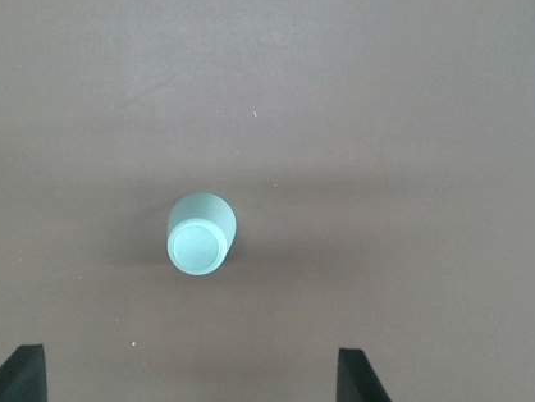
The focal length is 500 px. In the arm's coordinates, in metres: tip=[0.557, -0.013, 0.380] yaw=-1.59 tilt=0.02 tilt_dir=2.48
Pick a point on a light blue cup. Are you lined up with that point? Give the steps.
Light blue cup: at (202, 223)
Spot straight below the gripper: (221, 187)
Gap right in the picture ~ -0.016 m
Gap up in the picture ~ -0.020 m
Picture right, in the arm's axes = (cos(yaw), sin(yaw)) = (cos(-1.59), sin(-1.59)) = (-0.019, -1.000)
Picture up, in the arm's axes = (-sin(yaw), cos(yaw)) = (1.000, -0.019)
Move = gap right * picture right + gap up * picture up = -0.016 * (-0.019, -1.000) + (-0.020) * (1.000, -0.019) = (-0.020, 0.016) m
Target = tip + move = (0.557, -0.013) + (-0.020, 0.016) = (0.537, 0.003) m
Length of the move = sqrt((-0.020)**2 + 0.016**2) = 0.026 m
Lined up (within 0.02 m)? 0.026 >= 0.02, so no
